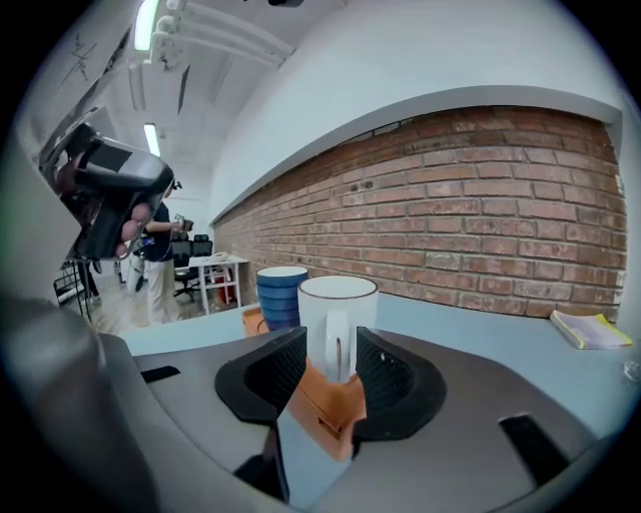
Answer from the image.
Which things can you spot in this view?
I can see a white mug, a blue cup, orange objects near the cups, a yellow-edged booklet, a brick wall, a person in the background and a gripper.
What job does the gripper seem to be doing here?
Grasping or placing a white mug
Need depth of the blue cup at 280,294 from the camera.
The depth is 18.2 centimeters.
How far does the surface at 306,182 lie from the point of view of this shot?
Estimated at 83.1 centimeters.
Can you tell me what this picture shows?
A wide-angle view from a gripper shows its black jaws around a white mug on a light blue table, with a blue cup behind it and a brick wall alongside.
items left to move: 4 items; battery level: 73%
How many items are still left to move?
4 items
